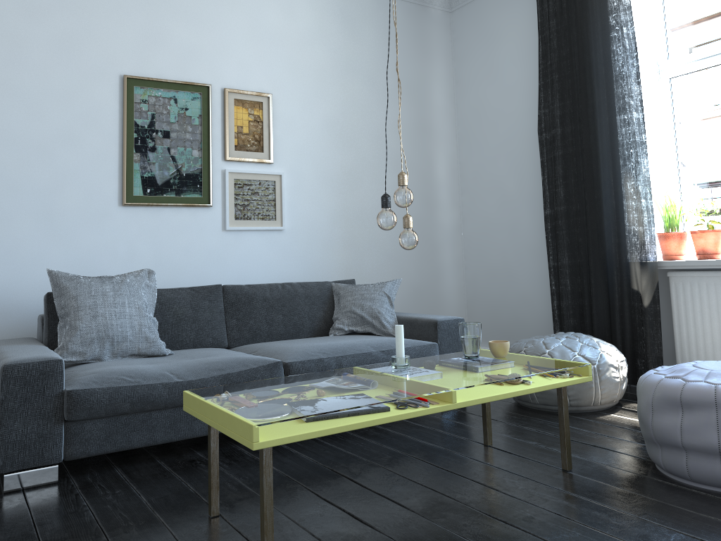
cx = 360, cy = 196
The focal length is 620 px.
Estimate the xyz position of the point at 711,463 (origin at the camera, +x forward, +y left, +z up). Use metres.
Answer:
(2.11, -1.20, -0.91)

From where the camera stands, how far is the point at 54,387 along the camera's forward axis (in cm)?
244

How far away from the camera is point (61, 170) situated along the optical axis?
3.60 m

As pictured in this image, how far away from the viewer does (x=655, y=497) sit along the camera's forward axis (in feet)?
6.86

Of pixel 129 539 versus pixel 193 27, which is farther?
pixel 193 27

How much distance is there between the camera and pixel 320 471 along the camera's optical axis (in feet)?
8.08

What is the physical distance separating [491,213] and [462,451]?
257 centimetres

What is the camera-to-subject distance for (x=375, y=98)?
4899mm

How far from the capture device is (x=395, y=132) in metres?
4.97

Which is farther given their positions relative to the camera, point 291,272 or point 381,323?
point 291,272

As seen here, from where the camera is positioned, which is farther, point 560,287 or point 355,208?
point 355,208

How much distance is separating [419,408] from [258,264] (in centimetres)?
242

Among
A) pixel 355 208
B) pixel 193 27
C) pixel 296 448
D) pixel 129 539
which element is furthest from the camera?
pixel 355 208

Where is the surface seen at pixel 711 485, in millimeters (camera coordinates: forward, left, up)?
(2135, -1209, -995)

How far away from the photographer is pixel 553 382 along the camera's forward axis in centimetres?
229

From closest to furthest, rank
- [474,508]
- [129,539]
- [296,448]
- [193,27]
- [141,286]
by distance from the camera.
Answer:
[129,539] < [474,508] < [296,448] < [141,286] < [193,27]

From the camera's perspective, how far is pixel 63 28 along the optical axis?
369 cm

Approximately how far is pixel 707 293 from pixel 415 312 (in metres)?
2.08

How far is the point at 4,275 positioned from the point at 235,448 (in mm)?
1651

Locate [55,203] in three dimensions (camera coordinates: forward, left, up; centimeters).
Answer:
(357, 176, -4)

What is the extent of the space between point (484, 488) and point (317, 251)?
8.06 feet

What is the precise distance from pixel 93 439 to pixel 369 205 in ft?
8.82

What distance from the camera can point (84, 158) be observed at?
12.1 ft
